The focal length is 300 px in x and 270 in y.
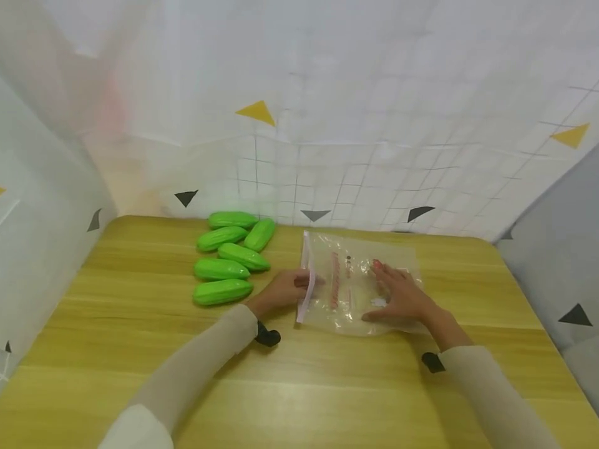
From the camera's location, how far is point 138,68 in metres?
0.428

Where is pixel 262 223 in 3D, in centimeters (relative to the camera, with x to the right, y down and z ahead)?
(-9.4, -0.3, 73.8)

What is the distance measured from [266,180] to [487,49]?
44.1 centimetres

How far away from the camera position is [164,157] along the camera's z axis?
0.600 meters

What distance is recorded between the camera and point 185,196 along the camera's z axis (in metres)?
0.717

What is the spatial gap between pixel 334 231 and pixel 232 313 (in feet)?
1.392

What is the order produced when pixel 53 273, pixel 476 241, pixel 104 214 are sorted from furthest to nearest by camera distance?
1. pixel 476 241
2. pixel 104 214
3. pixel 53 273

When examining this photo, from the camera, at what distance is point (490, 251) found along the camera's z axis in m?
0.815

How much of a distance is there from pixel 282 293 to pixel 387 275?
249 mm

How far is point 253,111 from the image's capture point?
1.702 ft

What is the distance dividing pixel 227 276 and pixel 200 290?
6.1cm

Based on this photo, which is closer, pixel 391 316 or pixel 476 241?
pixel 391 316

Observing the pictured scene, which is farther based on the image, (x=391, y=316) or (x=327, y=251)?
(x=327, y=251)

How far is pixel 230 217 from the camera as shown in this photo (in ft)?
2.446

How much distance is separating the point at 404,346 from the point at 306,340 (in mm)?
189

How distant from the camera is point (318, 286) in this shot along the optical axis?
643mm

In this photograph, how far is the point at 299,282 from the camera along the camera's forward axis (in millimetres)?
600

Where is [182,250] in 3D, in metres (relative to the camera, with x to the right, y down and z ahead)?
(-0.281, 0.069, 0.694)

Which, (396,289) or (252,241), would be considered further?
(252,241)

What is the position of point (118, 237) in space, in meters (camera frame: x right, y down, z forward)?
(-0.437, 0.035, 0.686)

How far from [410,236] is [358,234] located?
0.147 meters

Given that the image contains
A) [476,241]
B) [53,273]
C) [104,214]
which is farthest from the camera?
[476,241]

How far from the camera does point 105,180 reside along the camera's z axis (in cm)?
63.4
